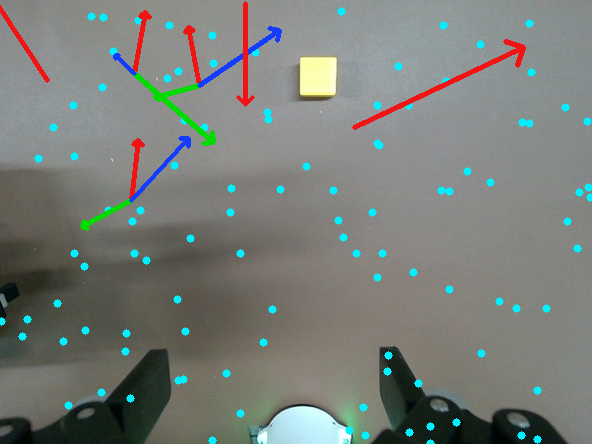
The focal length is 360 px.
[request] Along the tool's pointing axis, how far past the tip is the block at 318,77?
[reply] About 362mm.
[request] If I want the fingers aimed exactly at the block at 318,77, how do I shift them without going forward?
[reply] Right: 42mm; up: 223mm.
